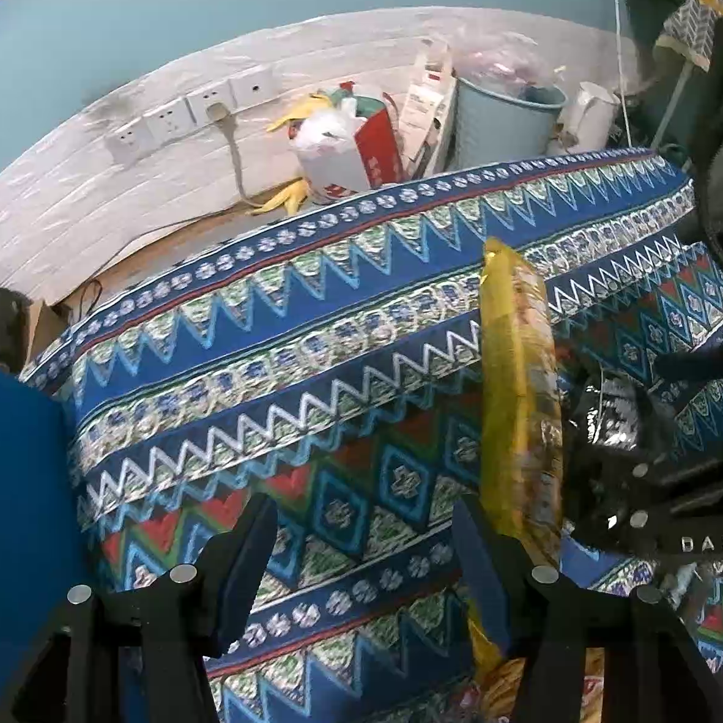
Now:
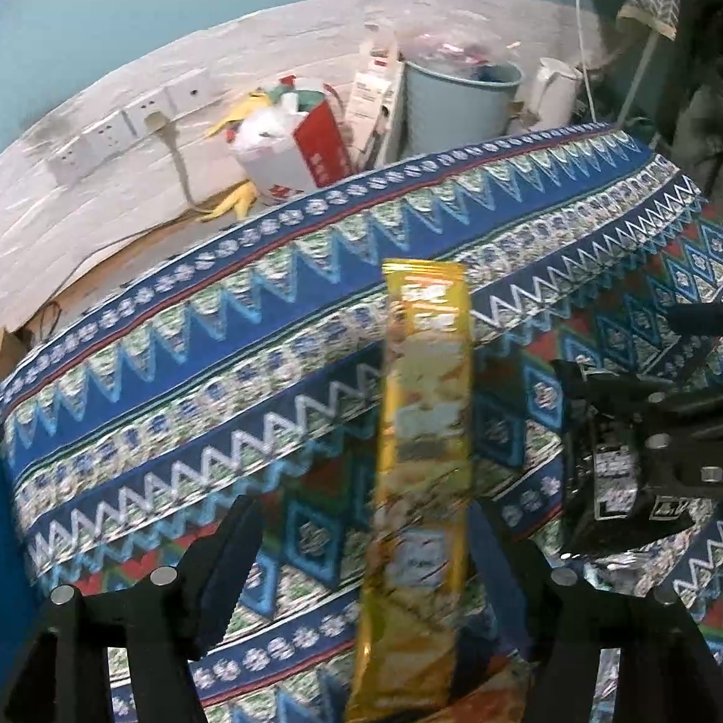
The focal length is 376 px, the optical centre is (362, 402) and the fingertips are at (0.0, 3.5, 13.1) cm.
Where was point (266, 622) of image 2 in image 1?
[290, 589]
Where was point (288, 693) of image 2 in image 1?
[317, 659]
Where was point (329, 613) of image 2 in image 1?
[356, 582]
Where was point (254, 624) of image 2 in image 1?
[280, 591]
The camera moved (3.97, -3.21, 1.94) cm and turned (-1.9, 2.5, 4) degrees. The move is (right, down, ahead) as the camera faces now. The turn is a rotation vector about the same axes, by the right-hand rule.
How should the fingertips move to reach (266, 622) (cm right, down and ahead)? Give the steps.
Same point in image 1: (290, 589)
Lens distortion: too large to triangulate
Depth by eye ≈ 15.2 cm
Right of the camera ≈ -4.5 cm
Down from the camera ≈ 10.4 cm
Offset = (right, down, depth) - fingertips = (-4.5, 10.4, 15.2) - (0.0, 3.5, 13.1) = (-4.5, 6.9, 2.1) cm
Between the fingers? no
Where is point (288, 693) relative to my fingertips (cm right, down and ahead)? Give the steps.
Same point in image 1: (317, 659)
Lens distortion: too large to triangulate
Depth by eye ≈ 13.7 cm
Right of the camera ≈ -3.5 cm
Down from the camera ≈ 13.9 cm
Offset = (right, down, depth) - fingertips = (-3.5, 13.9, 13.7) - (0.0, 3.5, 13.1) = (-3.5, 10.4, 0.6) cm
Between the fingers? no
